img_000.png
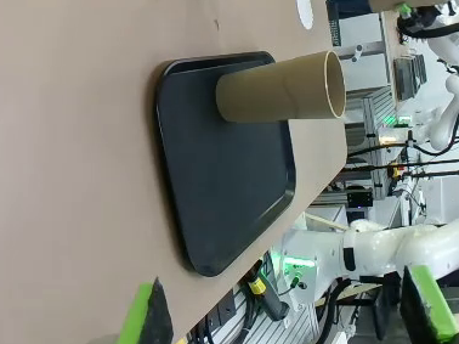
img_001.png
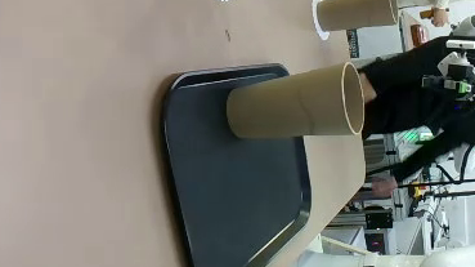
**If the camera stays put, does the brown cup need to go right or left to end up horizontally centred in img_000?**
Left

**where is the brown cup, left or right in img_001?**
Right

